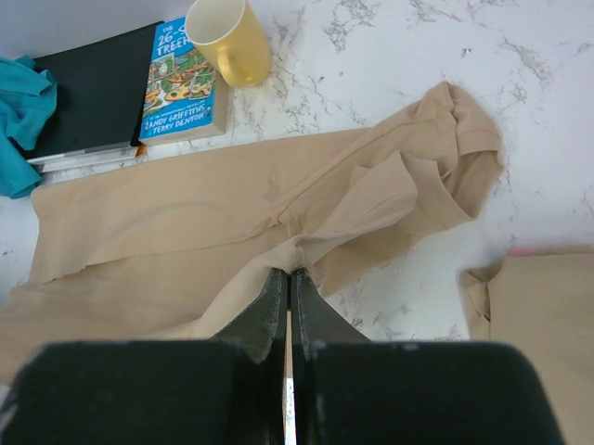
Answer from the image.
Give me the range from the camera to the spot at [514, 330]. [mm] 287 millimetres
Which lies at the greater depth: the spot at [226, 409] or the spot at [532, 215]? The spot at [532, 215]
Would the spot at [128, 239] be more than 210 millimetres from the camera in this shot? Return a boolean. True
Roughly how far is the spot at [128, 239] from the spot at [226, 409] in the actual scene? [mm] 513 millimetres
Kindly provide the distance between the spot at [514, 330] and the spot at [270, 323]. [mm] 276 millimetres
